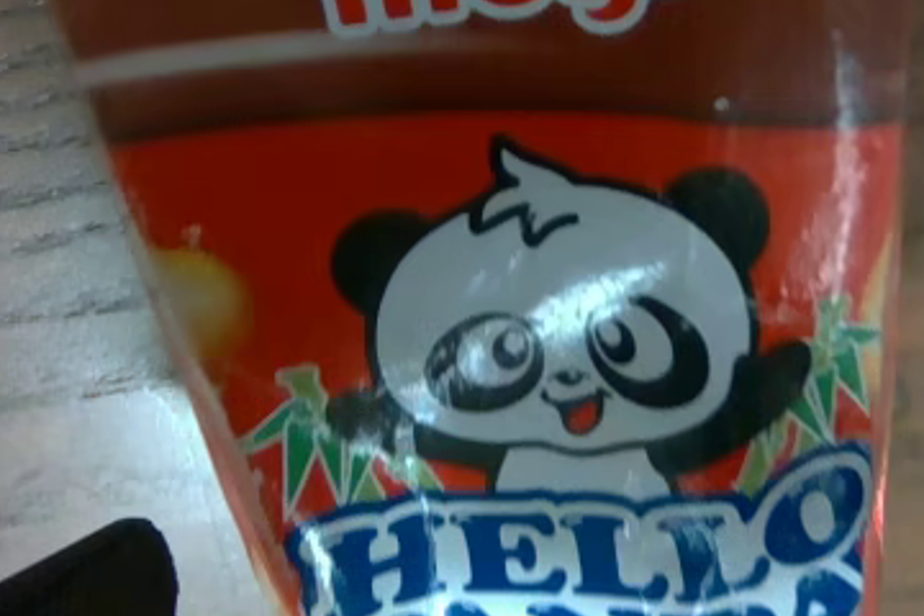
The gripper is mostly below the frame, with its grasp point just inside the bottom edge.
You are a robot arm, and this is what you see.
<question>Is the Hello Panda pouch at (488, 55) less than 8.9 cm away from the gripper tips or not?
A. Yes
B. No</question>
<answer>A</answer>
